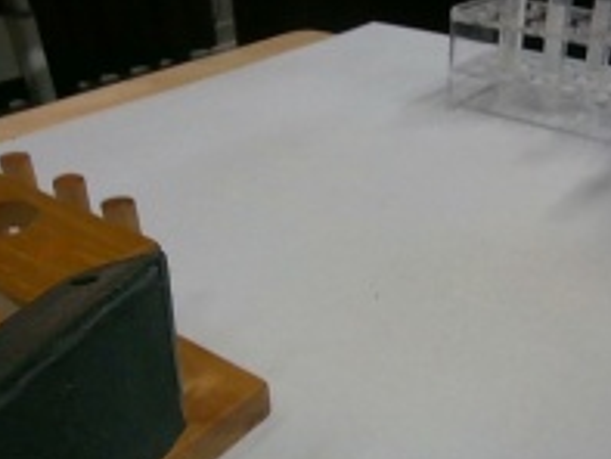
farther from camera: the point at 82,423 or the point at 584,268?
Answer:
the point at 584,268
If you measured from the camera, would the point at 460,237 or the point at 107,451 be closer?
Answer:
The point at 107,451 is closer.
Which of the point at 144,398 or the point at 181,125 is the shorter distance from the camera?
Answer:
The point at 144,398.
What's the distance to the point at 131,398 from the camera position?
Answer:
Maybe 8.3 cm.
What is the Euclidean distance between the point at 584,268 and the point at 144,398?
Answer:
26.8 cm or so.
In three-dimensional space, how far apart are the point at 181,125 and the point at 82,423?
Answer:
Around 43.5 cm.
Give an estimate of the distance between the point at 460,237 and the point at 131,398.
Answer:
27.5 cm
